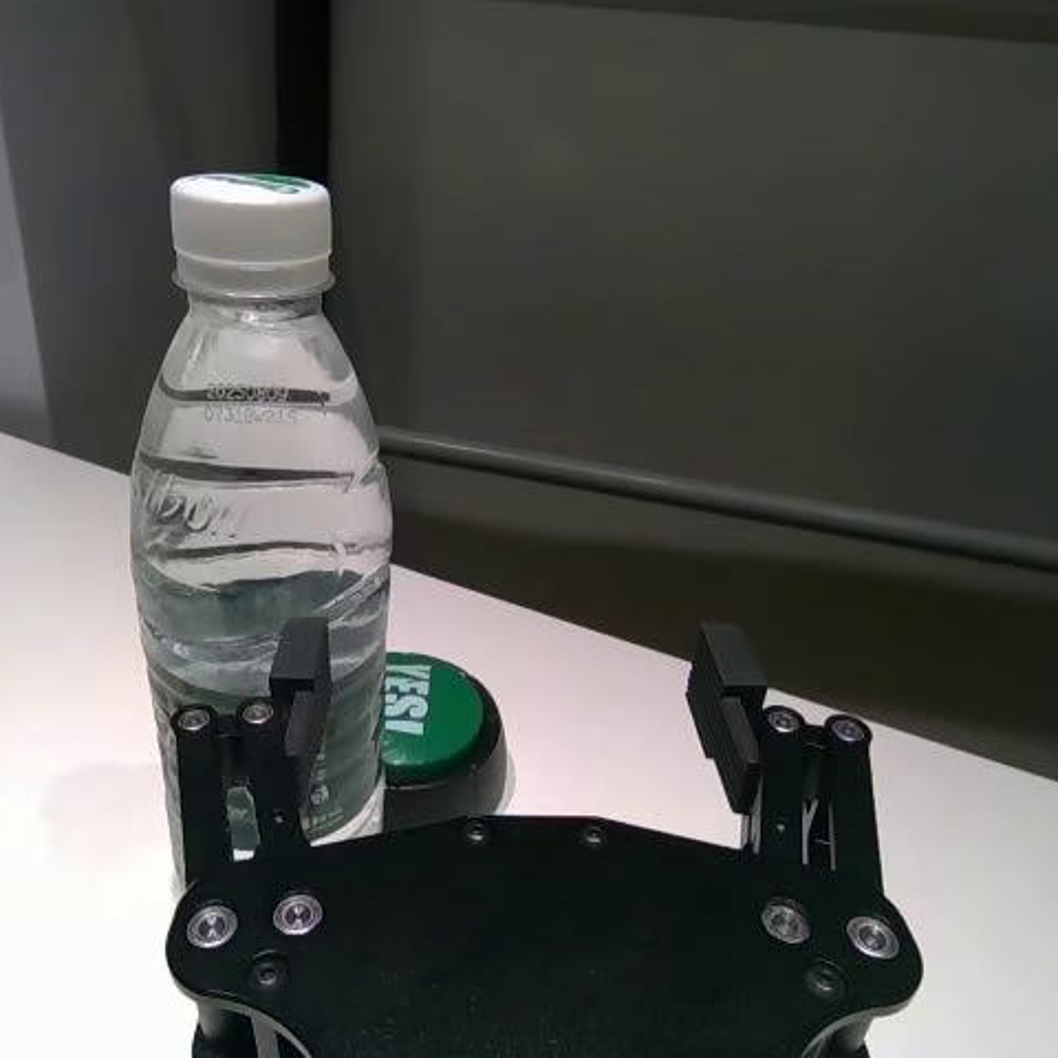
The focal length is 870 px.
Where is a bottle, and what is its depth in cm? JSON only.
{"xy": [261, 501], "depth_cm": 18.2}
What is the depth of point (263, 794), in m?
0.133
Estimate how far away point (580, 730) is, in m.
0.382
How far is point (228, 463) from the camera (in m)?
0.179
